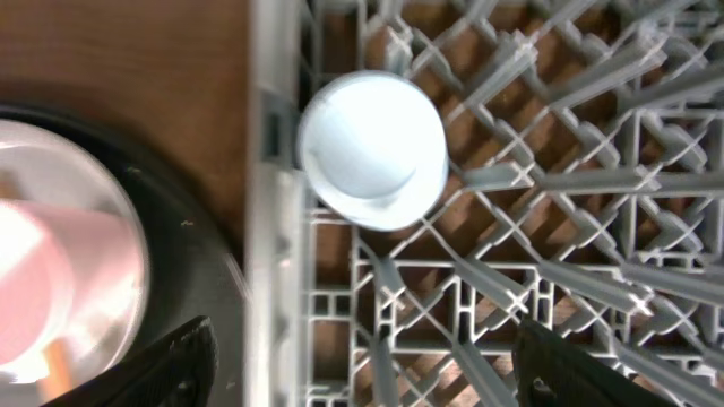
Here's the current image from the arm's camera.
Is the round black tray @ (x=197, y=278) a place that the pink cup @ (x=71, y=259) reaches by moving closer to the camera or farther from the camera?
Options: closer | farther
farther

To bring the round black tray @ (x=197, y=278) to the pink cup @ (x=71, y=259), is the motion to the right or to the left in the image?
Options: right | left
left

